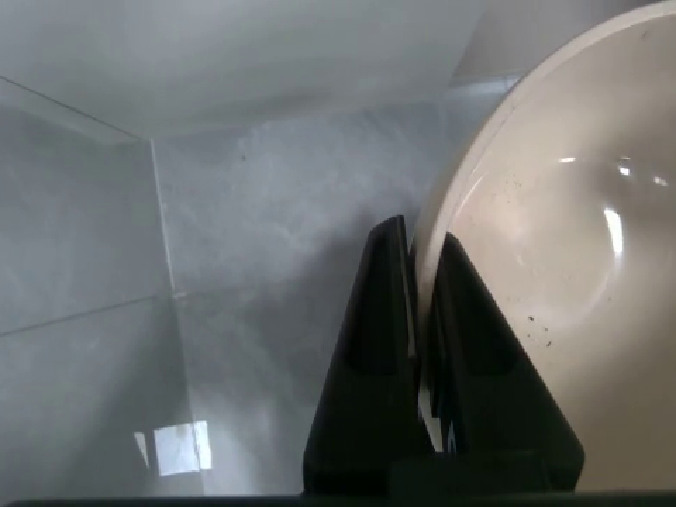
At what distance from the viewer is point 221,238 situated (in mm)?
741

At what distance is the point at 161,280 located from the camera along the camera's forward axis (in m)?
0.727

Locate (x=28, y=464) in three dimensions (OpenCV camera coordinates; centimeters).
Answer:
(-28.0, 19.2, 43.5)

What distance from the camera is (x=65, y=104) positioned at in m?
0.448

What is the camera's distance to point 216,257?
0.743 meters

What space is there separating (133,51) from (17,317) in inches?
10.77

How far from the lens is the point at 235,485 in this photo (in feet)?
2.461

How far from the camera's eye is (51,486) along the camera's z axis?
0.455m

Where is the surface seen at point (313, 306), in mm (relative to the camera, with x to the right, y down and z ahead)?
(-39, 84, 736)

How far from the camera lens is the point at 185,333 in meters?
0.752

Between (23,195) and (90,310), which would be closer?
(23,195)

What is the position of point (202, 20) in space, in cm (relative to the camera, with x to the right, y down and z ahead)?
(-9.2, -15.9, 31.9)

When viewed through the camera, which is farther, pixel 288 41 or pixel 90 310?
pixel 90 310

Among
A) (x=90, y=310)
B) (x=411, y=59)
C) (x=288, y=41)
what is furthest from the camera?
(x=90, y=310)

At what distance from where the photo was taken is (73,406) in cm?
50.2

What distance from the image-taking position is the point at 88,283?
0.557 m

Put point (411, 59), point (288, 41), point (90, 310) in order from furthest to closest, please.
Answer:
1. point (90, 310)
2. point (411, 59)
3. point (288, 41)

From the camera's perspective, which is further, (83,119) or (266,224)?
(266,224)

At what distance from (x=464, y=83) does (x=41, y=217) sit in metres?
0.588

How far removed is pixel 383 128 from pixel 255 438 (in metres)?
0.538

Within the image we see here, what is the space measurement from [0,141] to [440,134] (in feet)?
1.794

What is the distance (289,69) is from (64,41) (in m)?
0.172

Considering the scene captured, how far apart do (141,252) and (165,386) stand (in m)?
0.200
